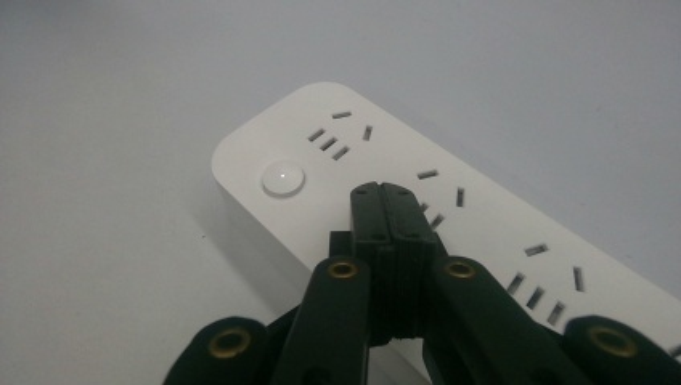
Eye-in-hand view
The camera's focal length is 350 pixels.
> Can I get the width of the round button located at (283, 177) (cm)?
1.5 cm.
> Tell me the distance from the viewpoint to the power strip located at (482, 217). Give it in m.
0.118 m.
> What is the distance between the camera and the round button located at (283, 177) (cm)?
12.4 cm.
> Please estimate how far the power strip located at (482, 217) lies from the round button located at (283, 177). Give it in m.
0.070 m.
